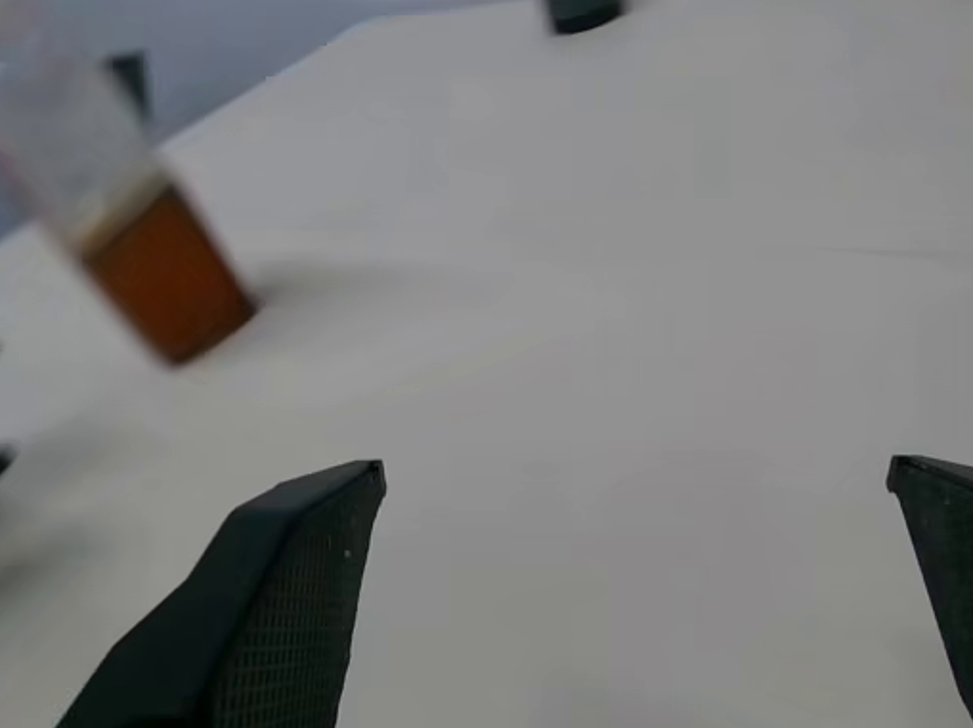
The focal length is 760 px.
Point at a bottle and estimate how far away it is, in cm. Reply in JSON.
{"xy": [43, 107], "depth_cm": 28.4}
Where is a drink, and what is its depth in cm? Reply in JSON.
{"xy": [153, 258], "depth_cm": 32.9}
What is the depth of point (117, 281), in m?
0.321
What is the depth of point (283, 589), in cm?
6.8
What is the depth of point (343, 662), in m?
0.084
